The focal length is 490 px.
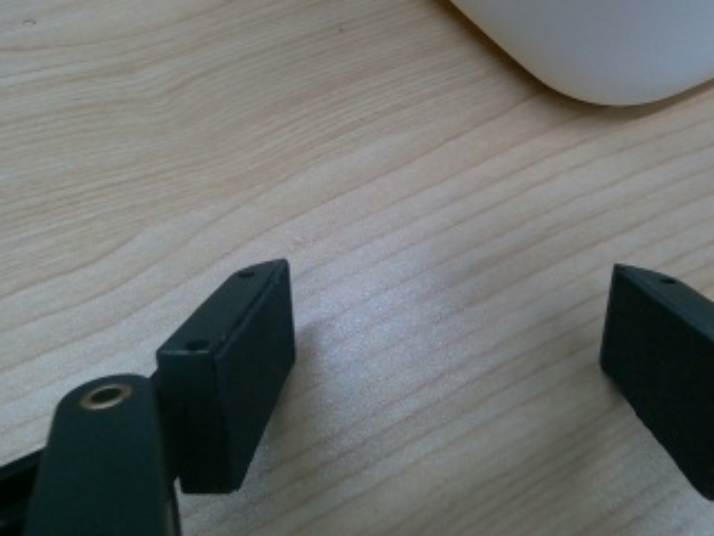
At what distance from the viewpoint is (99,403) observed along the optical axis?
0.068 meters

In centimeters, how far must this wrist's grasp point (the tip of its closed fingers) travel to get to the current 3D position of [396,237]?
2.0

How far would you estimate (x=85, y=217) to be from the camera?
13.1 cm

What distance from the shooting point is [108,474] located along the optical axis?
0.055m

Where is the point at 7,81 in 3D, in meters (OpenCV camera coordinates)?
(-0.107, -0.057, 0.159)

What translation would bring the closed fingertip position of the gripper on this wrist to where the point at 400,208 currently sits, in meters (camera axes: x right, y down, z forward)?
(-0.009, -0.023, 0.013)

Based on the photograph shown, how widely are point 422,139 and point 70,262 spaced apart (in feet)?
0.314

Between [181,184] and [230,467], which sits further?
[181,184]

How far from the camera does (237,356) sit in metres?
0.073

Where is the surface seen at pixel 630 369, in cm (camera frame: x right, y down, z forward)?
(4.7, 1.8, 7.9)

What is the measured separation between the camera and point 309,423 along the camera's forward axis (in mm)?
101

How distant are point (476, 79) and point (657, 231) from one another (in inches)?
2.74

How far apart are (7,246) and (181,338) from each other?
0.086m

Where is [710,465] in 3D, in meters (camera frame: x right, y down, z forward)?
(0.046, 0.026, 0.058)

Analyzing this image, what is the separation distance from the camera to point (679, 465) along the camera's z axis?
2.58 inches

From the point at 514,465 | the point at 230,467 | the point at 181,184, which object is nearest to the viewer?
the point at 230,467

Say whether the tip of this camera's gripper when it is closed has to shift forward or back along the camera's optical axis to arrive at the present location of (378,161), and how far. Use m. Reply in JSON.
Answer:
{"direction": "forward", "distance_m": 0.021}

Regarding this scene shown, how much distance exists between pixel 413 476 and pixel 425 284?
0.139 feet

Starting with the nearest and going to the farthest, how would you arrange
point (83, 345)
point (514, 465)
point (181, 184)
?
point (514, 465) → point (83, 345) → point (181, 184)

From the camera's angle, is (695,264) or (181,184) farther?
(181,184)

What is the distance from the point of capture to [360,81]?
5.86 inches

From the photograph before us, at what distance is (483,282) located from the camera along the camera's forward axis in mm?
113

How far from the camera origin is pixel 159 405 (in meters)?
0.069

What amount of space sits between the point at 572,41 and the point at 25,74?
0.533 feet

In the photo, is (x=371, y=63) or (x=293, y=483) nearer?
(x=293, y=483)

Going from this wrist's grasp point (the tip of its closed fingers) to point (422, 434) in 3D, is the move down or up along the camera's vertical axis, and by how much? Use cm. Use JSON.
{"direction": "down", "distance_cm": 2.6}

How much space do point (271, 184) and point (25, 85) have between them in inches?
3.49
